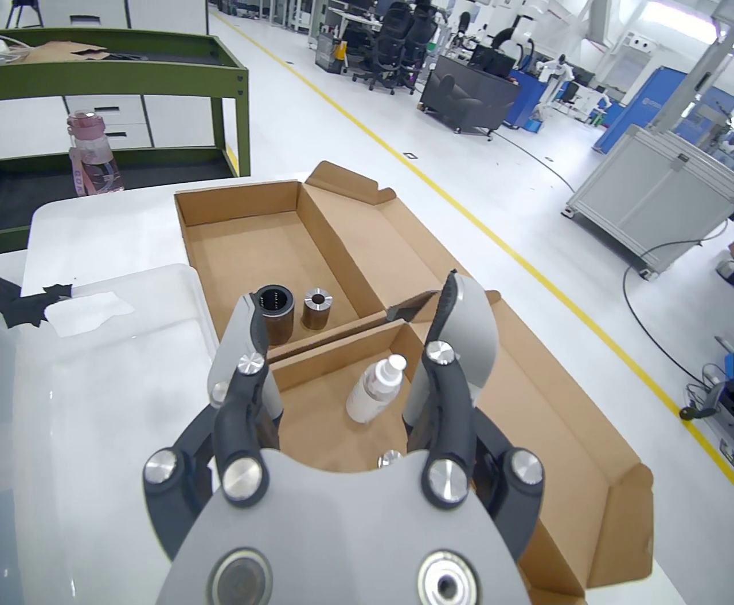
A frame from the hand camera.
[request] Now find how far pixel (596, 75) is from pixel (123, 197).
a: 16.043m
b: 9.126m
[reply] b
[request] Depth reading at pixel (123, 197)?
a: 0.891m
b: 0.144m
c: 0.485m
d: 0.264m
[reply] c
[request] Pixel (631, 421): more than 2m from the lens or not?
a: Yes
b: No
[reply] b
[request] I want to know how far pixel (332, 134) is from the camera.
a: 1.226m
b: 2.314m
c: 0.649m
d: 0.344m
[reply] b
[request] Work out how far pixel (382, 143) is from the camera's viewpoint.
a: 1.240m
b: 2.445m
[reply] b
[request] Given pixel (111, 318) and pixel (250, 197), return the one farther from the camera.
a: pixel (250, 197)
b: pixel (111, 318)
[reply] a
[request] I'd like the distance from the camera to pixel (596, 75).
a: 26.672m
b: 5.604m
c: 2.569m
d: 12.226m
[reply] b
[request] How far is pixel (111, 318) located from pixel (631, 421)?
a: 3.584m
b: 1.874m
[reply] b
